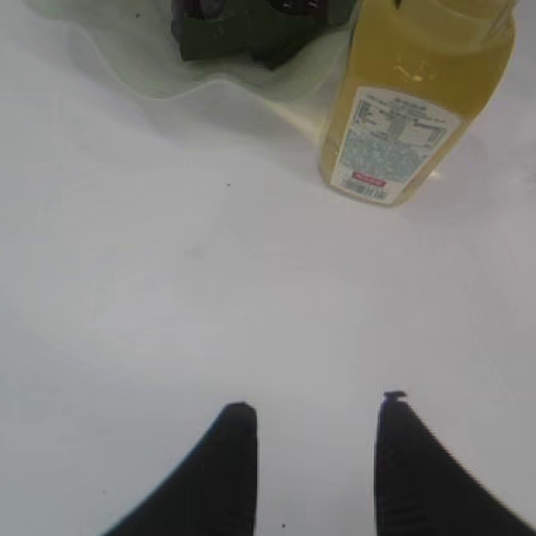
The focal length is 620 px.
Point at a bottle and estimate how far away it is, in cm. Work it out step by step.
Location: (427, 62)
Opposite edges: (346, 75), (479, 111)
Apparent size = sqrt((479 - 346)^2 + (111 - 75)^2) = 138 px
Physical size ≈ 5.3 cm
Distance from the camera = focal length * physical size / apparent size = 620 * 5.3 / 138 = 23.8 cm
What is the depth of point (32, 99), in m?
0.348
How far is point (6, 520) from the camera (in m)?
0.312
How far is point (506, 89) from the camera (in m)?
0.378
